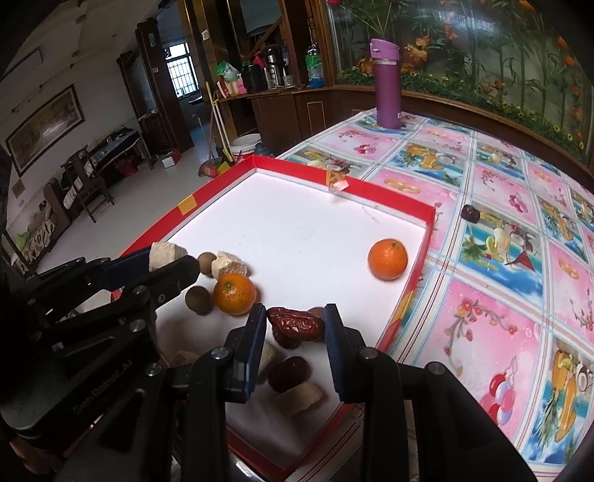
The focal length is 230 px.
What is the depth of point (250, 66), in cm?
121.2
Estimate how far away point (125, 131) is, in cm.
287.3
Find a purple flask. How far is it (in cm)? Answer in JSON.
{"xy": [386, 92], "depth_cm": 38.9}
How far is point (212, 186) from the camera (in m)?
0.282
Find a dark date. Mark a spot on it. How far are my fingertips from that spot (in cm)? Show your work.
Where the fingertips would meet: pixel (295, 313), depth ≈ 12.9 cm
Dark date: pixel (297, 325), depth ≈ 11.3 cm
Forward = object depth − fingertip depth = 11.3 − 12.9 = -1.6 cm
Right of the fingertips ≈ 0.1 cm
Down from the fingertips ≈ 0.2 cm
Distance = √(forward² + right² + down²) = √((-1.6)² + 0.1² + 0.2²) = 1.6 cm
